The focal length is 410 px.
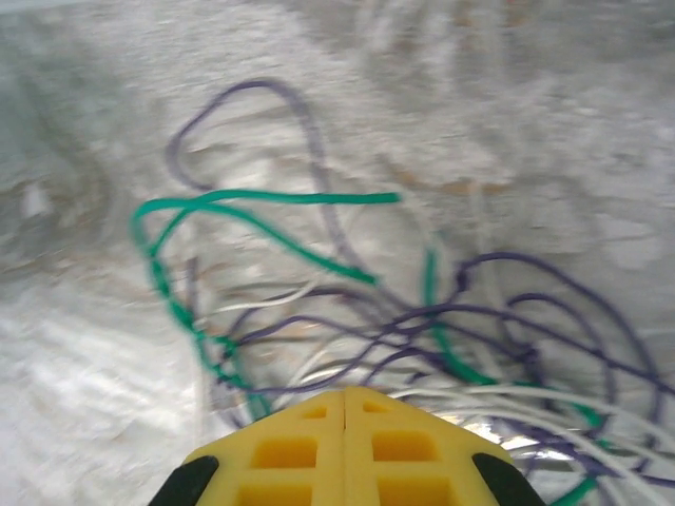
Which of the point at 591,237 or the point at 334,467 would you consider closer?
the point at 334,467

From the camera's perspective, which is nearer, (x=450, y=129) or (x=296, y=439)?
(x=296, y=439)

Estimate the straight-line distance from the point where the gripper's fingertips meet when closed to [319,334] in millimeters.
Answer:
55

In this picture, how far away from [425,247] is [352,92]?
5.6cm

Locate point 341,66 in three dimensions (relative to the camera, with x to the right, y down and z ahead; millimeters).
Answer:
(1, -61, 134)

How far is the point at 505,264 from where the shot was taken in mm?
119

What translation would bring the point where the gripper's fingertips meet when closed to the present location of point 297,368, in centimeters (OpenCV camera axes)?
(-1.6, 0.7, 5.9)

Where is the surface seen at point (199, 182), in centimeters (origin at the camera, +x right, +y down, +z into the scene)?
(-5.5, -2.8, 16.4)

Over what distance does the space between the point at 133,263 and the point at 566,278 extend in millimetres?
171

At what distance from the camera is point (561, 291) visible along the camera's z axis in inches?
4.47

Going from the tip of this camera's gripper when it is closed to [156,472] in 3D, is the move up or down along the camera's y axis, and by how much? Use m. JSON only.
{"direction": "down", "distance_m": 0.067}

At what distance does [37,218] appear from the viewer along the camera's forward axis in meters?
0.211

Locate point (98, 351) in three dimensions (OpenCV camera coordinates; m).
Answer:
(-0.118, 0.048, 0.201)

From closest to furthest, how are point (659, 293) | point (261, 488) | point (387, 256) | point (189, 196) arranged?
point (261, 488) → point (659, 293) → point (387, 256) → point (189, 196)

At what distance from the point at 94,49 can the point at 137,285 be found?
107mm

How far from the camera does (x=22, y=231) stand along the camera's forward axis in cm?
21.8

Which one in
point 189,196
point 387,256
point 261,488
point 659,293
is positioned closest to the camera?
point 261,488

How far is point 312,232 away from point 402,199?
0.111ft

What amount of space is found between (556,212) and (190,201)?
0.433ft

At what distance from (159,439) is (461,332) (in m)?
0.148

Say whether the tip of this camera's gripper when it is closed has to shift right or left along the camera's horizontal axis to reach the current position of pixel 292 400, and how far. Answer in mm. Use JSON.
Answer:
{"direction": "left", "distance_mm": 18}

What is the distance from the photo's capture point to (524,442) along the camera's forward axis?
12.1 centimetres

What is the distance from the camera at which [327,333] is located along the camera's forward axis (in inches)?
5.75

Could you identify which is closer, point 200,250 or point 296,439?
point 296,439

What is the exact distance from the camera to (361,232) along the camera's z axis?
0.449 feet

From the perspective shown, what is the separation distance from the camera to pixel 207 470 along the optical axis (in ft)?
0.198

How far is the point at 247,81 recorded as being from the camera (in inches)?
5.91
